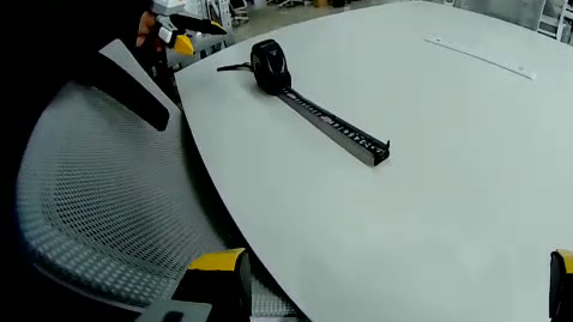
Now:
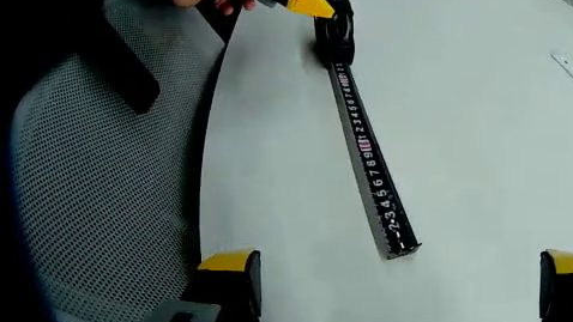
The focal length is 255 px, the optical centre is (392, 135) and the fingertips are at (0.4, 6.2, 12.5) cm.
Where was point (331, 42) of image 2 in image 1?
[274, 75]
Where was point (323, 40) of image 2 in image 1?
[264, 77]
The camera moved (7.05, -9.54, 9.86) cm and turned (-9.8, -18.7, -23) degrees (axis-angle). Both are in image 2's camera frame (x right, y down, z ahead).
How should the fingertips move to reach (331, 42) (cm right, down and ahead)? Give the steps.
Same point in image 1: (274, 75)
Lens distortion: too large to triangulate
Depth ~ 28.5 cm
Right of the camera ~ -7.4 cm
Down from the camera ~ -11.2 cm
Offset = (right, down, depth) - fingertips = (-7.4, -11.2, 28.5) - (0.4, 6.2, 12.5) = (-7.8, -17.4, 16.0) cm
Would the fingertips close on that exact spot? no
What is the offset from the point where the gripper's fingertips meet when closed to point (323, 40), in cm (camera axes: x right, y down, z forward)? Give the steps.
Same point in image 1: (264, 77)
Lens distortion: too large to triangulate
Depth ~ 29.2 cm
Right of the camera ~ -8.7 cm
Down from the camera ~ -11.9 cm
Offset = (right, down, depth) - fingertips = (-8.7, -11.9, 29.2) - (0.4, 6.2, 12.5) = (-9.1, -18.1, 16.7) cm
Would the fingertips close on that exact spot? no
